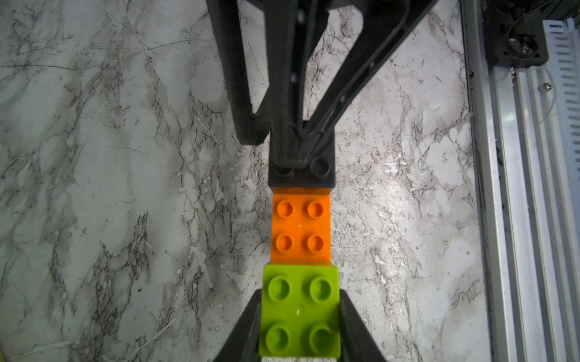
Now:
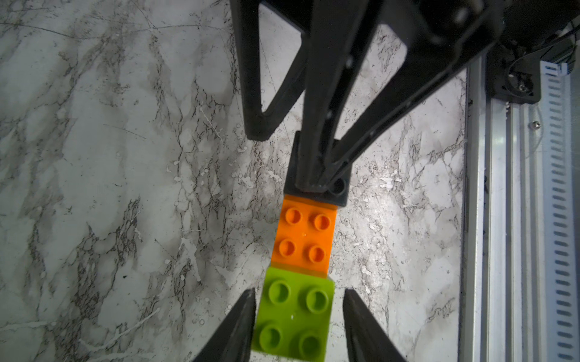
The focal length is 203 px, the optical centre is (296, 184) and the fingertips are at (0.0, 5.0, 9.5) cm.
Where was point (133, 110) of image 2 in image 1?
[134, 129]
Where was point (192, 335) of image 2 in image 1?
[209, 342]
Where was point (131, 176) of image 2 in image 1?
[138, 192]
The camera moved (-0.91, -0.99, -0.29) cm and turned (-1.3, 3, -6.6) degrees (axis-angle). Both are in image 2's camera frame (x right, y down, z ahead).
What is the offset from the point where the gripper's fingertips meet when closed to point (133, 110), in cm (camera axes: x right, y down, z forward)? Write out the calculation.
In image 1: (134, 129)
Lens distortion: small
With the camera's turn undone = (134, 129) rotated by (1.3, -3, 6.6) degrees = (123, 102)
Parallax in x = 123 - 133 = -10 px
Pixels from centre = 123 - 296 = -173 px
Depth = (focal length * move right - pixels from centre * move ahead) / parallax = (203 * (-0.91) - (-173) * (-0.29)) / (-10) = (-184.73 - 50.17) / (-10) = -234.9 / (-10) = 23.5 cm
Right of the camera: about -19.0 cm
Down from the camera: about -8.1 cm
Offset = (right, down, depth) - fingertips = (-19.0, -8.1, 23.5) - (0.0, 5.0, 9.5) = (-19.0, -13.1, 14.0) cm
Would the fingertips close on that exact spot? no
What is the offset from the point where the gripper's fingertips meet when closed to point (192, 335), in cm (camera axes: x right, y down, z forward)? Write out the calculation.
In image 1: (209, 342)
Lens distortion: small, but non-square pixels can throw off triangulation
Depth by eye: about 20.0 cm
Right of the camera: about -10.3 cm
Down from the camera: about 14.0 cm
Offset = (right, down, depth) - fingertips = (-10.3, 14.0, 20.0) - (0.0, 5.0, 9.5) = (-10.3, 9.0, 10.5) cm
Would the fingertips close on that exact spot? no
